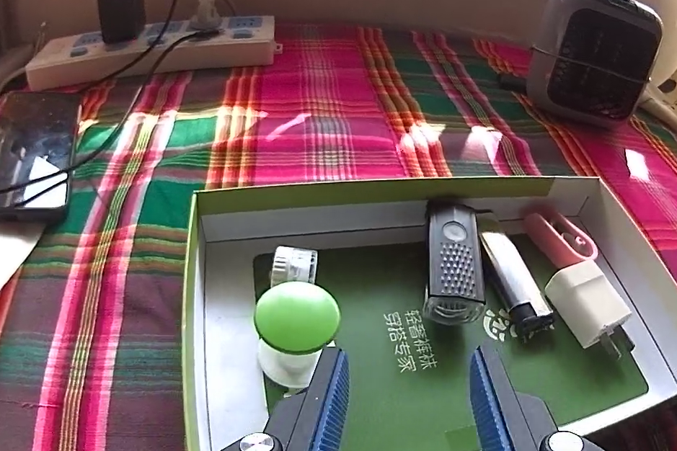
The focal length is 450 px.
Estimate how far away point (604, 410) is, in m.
0.193
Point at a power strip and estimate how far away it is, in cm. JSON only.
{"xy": [76, 59], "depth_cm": 29.9}
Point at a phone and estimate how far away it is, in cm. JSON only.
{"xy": [32, 140], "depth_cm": 22.4}
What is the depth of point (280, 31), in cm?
43.2
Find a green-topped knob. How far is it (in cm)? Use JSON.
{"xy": [296, 315], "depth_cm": 16.5}
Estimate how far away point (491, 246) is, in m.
0.243
